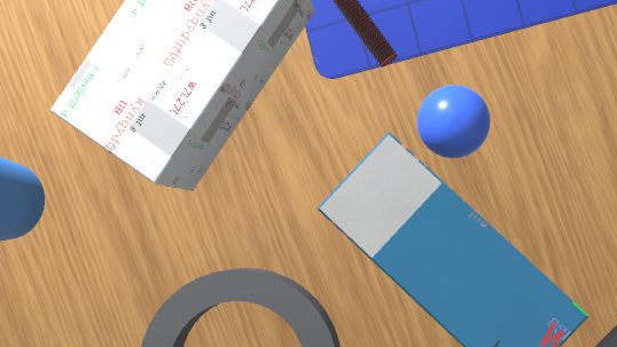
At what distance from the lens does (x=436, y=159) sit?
0.478 metres

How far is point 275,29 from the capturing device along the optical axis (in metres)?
0.446

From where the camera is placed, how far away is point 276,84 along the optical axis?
49.4 centimetres

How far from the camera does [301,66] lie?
0.493 metres

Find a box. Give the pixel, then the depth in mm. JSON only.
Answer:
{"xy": [187, 53], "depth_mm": 427}

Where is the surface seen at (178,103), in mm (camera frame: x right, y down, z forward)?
(-64, -35, 426)

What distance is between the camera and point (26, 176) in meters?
0.490

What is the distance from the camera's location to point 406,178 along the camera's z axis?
1.022 ft

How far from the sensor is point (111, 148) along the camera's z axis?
0.429 m

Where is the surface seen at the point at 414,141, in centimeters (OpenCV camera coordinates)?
(6.0, -1.8, 48.0)

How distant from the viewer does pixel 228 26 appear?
42.5 centimetres

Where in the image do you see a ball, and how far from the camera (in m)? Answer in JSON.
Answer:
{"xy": [453, 121], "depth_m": 0.439}
